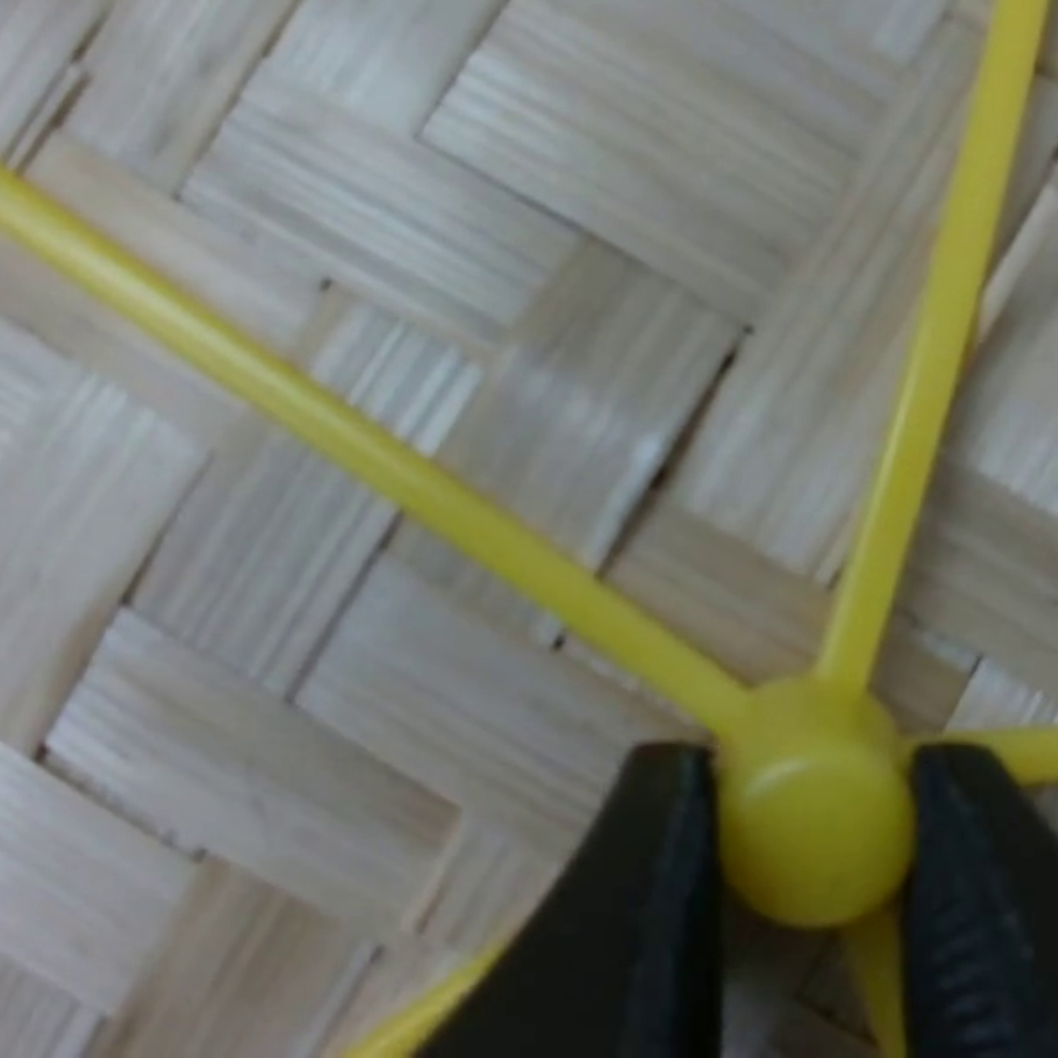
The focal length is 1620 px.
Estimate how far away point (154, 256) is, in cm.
12.1
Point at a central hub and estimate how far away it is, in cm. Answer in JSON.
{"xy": [812, 756], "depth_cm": 11.0}
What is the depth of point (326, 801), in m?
0.119
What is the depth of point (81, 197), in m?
0.121
